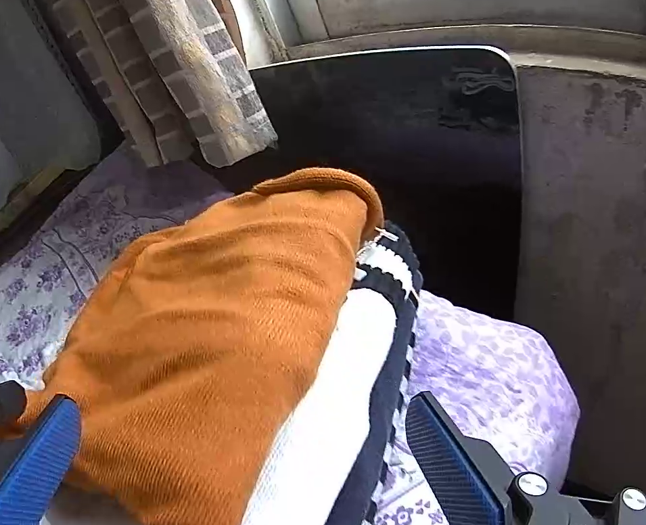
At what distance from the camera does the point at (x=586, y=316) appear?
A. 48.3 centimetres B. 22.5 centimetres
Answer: A
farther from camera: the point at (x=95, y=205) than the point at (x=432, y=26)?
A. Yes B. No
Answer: A
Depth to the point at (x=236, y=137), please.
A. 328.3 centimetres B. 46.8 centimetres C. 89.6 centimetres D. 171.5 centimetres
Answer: B
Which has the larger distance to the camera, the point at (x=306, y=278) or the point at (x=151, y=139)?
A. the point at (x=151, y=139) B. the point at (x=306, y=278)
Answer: A
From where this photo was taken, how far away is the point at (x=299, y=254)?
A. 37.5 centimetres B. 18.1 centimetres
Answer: B
